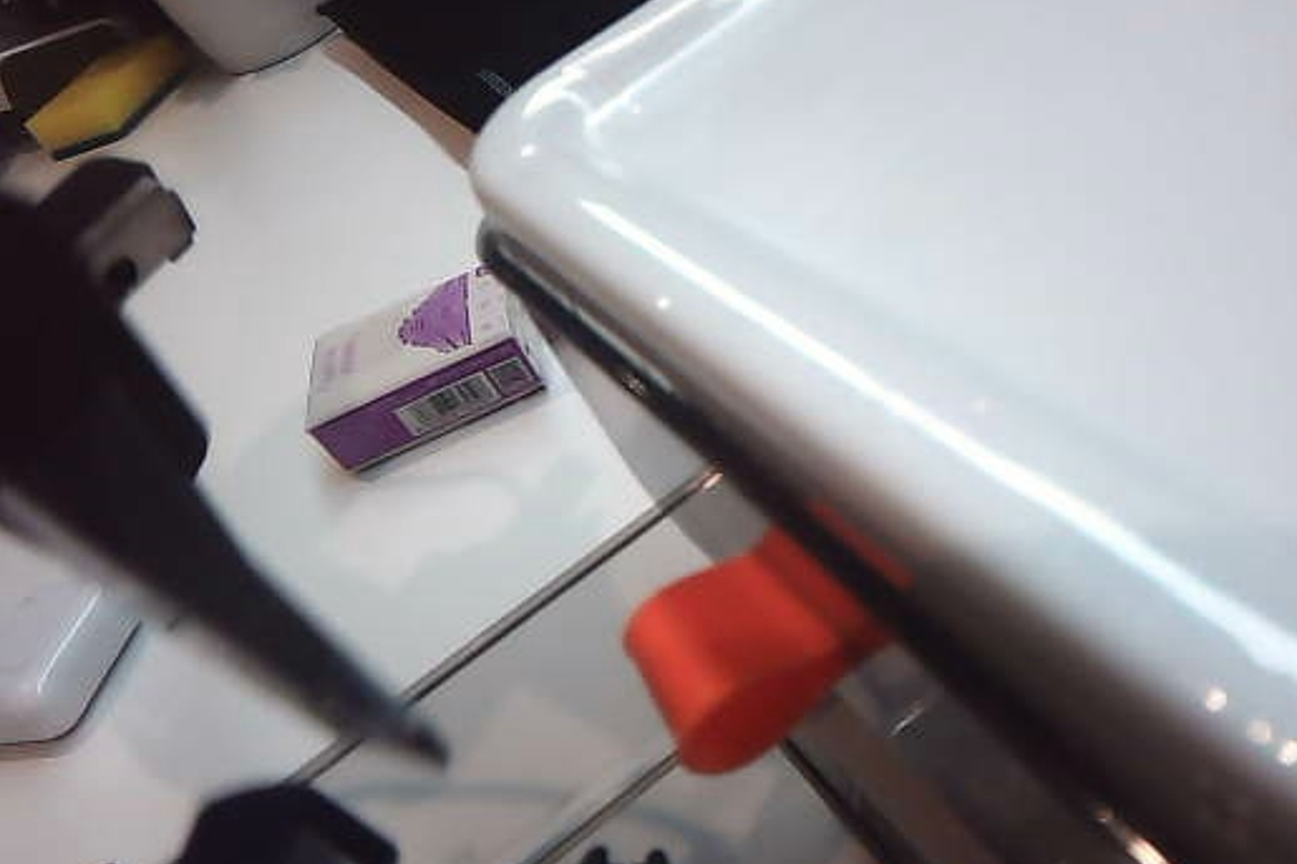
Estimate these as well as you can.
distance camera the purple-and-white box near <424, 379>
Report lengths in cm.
36.8 cm or so.
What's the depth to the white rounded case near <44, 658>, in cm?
34.7 cm, roughly.
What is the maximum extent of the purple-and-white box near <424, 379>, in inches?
It comes to about 3.0 in.
